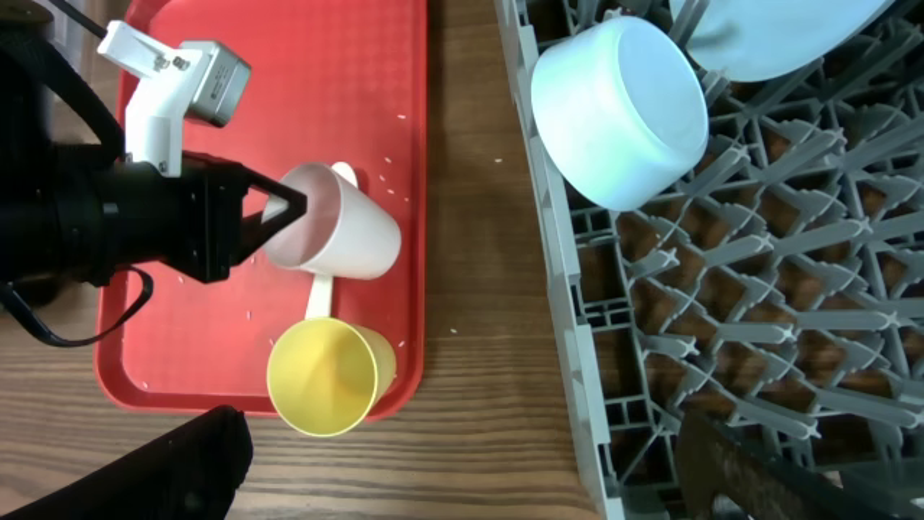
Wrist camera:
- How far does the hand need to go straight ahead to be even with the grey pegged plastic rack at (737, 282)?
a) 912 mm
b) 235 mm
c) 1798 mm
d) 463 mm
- b) 235 mm
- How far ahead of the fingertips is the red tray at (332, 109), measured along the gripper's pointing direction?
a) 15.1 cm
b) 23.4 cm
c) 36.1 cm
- c) 36.1 cm
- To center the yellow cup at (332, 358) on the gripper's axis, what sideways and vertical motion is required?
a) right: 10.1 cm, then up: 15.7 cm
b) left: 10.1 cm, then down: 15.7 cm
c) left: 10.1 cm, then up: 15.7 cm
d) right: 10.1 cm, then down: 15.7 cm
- b) left: 10.1 cm, then down: 15.7 cm
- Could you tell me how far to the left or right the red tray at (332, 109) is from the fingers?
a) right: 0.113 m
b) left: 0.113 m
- b) left: 0.113 m
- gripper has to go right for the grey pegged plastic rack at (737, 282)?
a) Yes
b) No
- a) Yes
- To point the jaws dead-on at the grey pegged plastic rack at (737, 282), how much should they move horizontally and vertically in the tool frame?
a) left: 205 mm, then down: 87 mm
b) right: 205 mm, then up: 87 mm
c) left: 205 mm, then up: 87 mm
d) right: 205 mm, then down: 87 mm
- d) right: 205 mm, then down: 87 mm
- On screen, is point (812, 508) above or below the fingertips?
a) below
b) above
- a) below
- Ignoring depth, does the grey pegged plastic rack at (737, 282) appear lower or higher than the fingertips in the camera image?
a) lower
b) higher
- b) higher
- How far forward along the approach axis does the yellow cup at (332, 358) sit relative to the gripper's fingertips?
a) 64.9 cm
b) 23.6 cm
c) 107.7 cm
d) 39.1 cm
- b) 23.6 cm
